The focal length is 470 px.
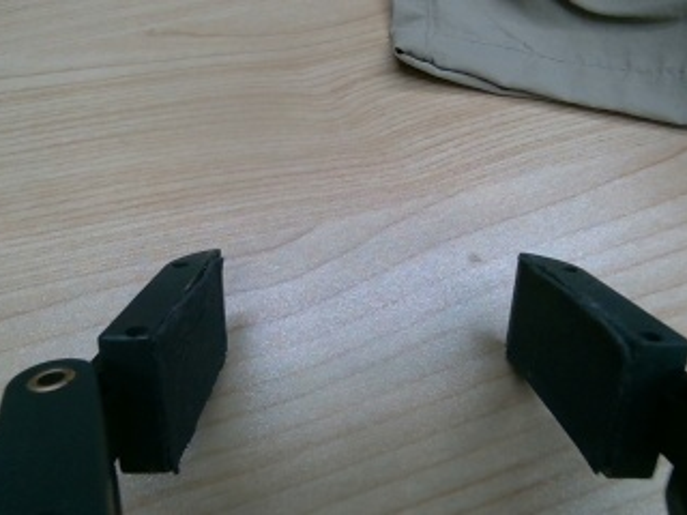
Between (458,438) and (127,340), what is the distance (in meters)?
0.070

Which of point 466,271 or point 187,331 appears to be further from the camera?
point 466,271

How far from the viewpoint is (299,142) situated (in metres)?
0.137

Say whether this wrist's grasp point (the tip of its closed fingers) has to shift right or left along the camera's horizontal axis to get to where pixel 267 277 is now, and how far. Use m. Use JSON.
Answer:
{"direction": "left", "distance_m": 0.023}

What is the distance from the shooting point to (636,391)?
66 millimetres

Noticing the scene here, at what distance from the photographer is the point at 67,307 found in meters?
0.108

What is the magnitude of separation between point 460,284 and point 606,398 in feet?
0.165

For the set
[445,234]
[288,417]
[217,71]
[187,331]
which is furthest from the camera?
[217,71]

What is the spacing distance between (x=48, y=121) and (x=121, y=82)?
2.5cm

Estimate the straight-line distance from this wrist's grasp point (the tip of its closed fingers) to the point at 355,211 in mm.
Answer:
23

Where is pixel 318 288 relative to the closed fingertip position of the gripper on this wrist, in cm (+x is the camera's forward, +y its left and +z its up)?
(0.0, 1.0, 0.0)

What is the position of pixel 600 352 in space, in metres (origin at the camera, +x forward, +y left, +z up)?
(0.069, -0.037, -0.014)

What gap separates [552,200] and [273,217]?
0.251ft

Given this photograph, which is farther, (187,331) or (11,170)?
(11,170)

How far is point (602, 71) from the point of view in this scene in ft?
0.515

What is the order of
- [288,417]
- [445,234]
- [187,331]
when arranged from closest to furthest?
1. [187,331]
2. [288,417]
3. [445,234]

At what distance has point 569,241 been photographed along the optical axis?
124mm

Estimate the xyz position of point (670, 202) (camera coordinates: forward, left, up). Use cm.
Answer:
(13.2, -9.0, 1.5)

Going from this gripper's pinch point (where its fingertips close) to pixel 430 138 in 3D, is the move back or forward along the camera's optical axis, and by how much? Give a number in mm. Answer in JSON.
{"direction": "forward", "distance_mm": 26}

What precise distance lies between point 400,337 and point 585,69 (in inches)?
4.57

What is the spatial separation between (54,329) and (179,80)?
87mm

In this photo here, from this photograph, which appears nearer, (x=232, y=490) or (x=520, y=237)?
(x=232, y=490)

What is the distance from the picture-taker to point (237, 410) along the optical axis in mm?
99

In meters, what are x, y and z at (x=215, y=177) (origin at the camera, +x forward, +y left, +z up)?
(0.129, 0.036, 0.023)

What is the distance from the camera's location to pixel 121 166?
130mm

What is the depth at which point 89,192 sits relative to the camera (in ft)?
0.411

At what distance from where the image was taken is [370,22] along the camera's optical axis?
6.56 inches
